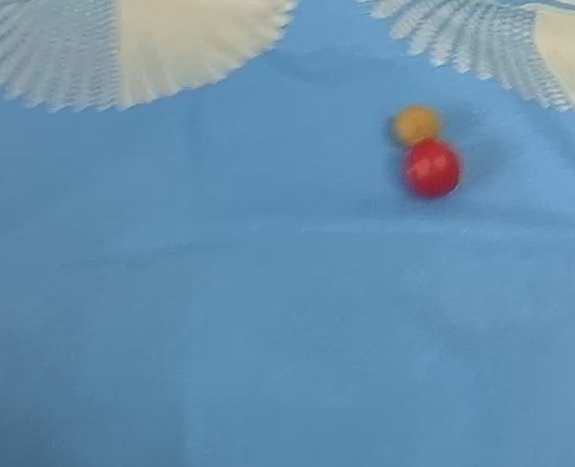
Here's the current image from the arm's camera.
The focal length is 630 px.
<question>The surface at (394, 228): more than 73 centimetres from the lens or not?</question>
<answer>no</answer>
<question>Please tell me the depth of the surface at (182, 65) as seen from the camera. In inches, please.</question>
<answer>14.7 inches</answer>
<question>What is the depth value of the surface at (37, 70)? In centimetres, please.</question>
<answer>36.1 centimetres</answer>
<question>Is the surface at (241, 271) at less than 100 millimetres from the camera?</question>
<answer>no</answer>
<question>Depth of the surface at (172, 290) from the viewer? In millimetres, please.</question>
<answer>284 millimetres</answer>
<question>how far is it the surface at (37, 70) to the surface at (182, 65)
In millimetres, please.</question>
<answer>91 millimetres</answer>
